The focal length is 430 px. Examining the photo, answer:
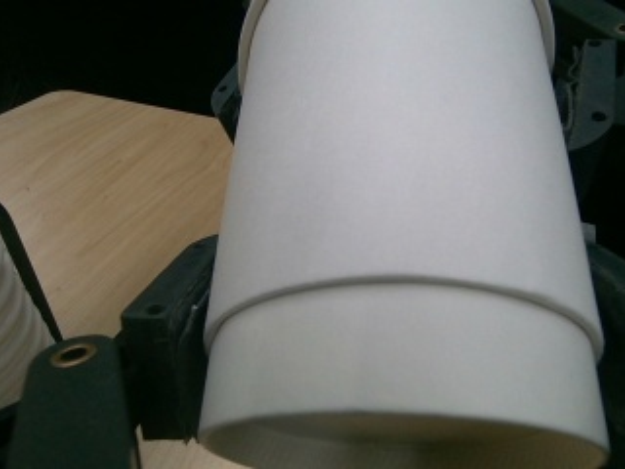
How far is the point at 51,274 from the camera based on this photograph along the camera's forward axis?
0.334 meters

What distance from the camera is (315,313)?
0.174ft

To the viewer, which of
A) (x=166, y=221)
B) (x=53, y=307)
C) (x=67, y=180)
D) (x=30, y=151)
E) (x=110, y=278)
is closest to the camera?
(x=53, y=307)

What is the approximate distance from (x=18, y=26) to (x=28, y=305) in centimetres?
126.5

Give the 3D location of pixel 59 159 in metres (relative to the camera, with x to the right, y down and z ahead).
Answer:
(-0.262, -0.078, 0.459)

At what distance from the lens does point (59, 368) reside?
64 millimetres

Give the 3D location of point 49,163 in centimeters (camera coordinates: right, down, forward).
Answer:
(-26.7, -7.3, 45.2)

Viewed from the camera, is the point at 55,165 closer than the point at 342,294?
No

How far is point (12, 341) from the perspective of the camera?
0.194 metres

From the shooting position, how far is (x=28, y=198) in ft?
1.325

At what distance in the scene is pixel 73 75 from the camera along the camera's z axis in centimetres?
119.8

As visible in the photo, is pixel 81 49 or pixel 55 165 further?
pixel 81 49

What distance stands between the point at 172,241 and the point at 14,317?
0.180 meters

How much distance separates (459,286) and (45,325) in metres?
0.240

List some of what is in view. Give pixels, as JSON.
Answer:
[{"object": "cup wall", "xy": [399, 196]}]

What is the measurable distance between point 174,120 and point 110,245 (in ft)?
0.791

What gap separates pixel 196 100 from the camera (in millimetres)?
1114

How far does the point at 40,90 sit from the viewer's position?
1.262 metres
